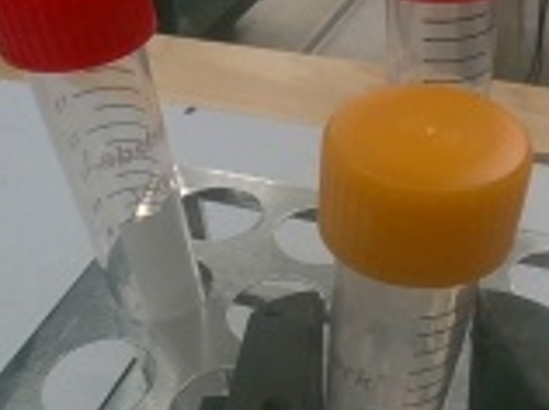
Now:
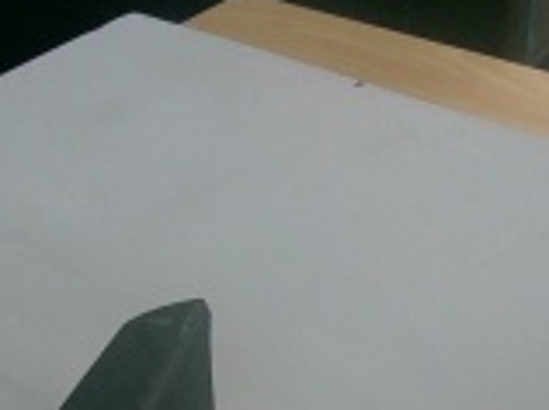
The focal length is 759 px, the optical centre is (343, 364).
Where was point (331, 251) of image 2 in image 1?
out of view
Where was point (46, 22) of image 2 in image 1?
out of view
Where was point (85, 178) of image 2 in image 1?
out of view
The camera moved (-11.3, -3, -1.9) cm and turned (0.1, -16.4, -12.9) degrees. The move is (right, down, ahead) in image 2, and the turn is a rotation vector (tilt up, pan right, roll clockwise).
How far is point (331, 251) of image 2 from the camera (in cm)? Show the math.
Match in image 1: out of view, so can't triangulate
Depth ~ 33.3 cm
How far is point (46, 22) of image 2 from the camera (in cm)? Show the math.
Match in image 1: out of view, so can't triangulate
Depth ~ 93.0 cm
